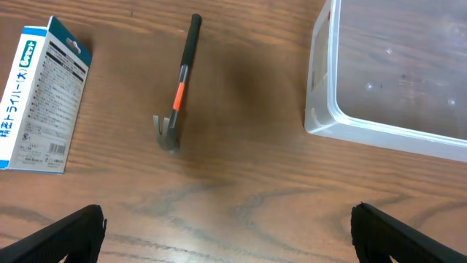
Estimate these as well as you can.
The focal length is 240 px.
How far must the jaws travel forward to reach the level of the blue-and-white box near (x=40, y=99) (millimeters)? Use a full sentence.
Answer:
To be level with the blue-and-white box near (x=40, y=99), the gripper must still advance 141 mm.
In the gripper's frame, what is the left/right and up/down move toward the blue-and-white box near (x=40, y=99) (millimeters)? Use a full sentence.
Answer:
The lateral and vertical move bringing the gripper in line with the blue-and-white box near (x=40, y=99) is 183 mm to the left and 2 mm up.
